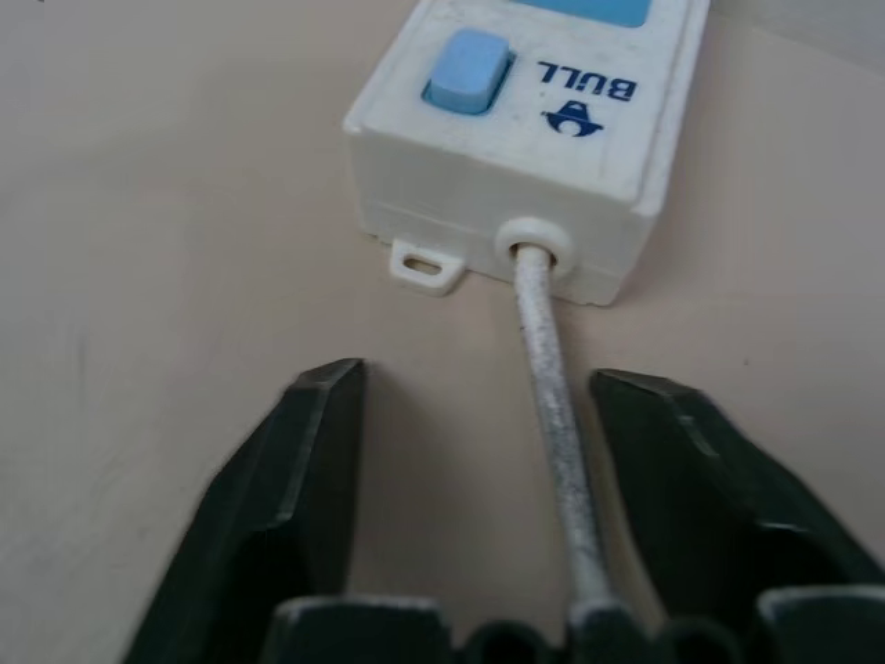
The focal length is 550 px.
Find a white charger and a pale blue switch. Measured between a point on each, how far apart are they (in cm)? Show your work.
White charger: pixel (515, 123), depth ≈ 10.3 cm
Pale blue switch: pixel (468, 72), depth ≈ 10.4 cm
Offset in the image plane ≈ 1.4 cm
Depth offset = 10.4 − 10.3 = 0.1 cm
Total distance = √(offset in the image plane² + depth offset²) = √(1.4² + 0.1²) = 1.4 cm
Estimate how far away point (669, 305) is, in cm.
12.3
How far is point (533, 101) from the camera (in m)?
0.10
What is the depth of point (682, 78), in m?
0.12
